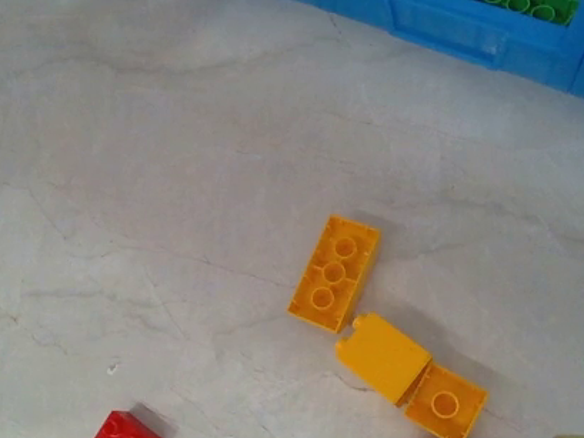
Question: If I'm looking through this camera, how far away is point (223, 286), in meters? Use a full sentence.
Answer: Relative to the camera, point (223, 286) sits at a depth of 0.354 m.

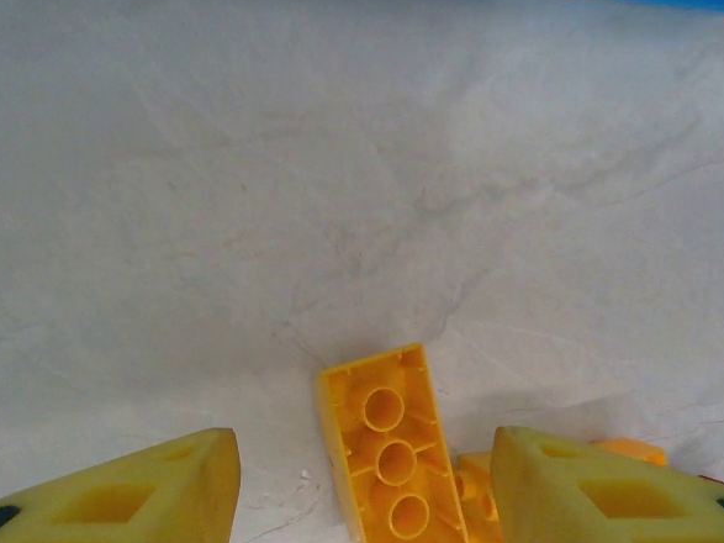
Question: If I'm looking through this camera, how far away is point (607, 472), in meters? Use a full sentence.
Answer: Relative to the camera, point (607, 472) sits at a depth of 0.071 m.

